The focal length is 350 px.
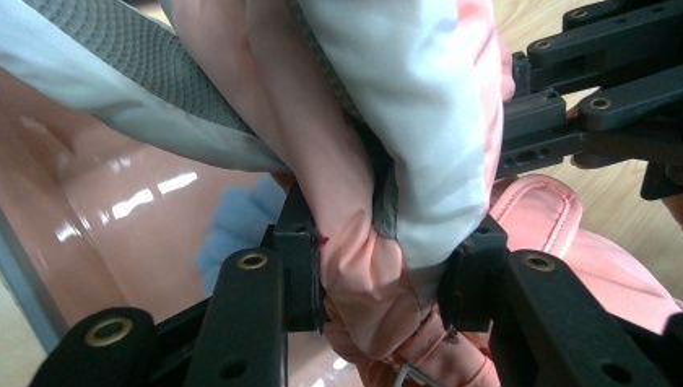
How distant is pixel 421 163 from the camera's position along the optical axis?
0.064m

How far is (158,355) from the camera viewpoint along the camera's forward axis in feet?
0.197

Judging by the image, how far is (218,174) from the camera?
0.229m

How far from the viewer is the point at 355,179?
7.7cm

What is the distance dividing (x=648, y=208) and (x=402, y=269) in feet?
1.350

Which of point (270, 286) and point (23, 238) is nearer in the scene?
point (270, 286)

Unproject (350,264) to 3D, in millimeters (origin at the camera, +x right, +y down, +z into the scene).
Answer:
(2, 16, 78)

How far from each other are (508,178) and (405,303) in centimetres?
6.1

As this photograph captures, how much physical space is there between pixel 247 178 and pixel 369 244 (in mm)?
170

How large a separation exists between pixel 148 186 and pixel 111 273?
5.4 cm

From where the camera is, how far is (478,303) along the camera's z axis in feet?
0.262

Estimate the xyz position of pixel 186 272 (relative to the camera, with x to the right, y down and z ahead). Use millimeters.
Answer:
(-91, 46, 205)

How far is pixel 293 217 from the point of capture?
0.083m

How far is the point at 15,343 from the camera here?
16.6 centimetres

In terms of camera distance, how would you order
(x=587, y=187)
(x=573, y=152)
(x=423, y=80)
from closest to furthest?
1. (x=423, y=80)
2. (x=573, y=152)
3. (x=587, y=187)

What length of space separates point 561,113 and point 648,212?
0.363 metres

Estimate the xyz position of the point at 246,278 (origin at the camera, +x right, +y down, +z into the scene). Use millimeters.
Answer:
(-18, 16, 67)

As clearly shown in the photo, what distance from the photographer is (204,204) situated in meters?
0.220

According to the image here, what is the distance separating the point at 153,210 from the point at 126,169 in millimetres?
30

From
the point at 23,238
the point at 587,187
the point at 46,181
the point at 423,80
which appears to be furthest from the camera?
the point at 587,187

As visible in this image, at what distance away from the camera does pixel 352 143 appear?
2.98 inches

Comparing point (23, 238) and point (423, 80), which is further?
point (23, 238)

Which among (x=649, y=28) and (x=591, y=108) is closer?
(x=591, y=108)
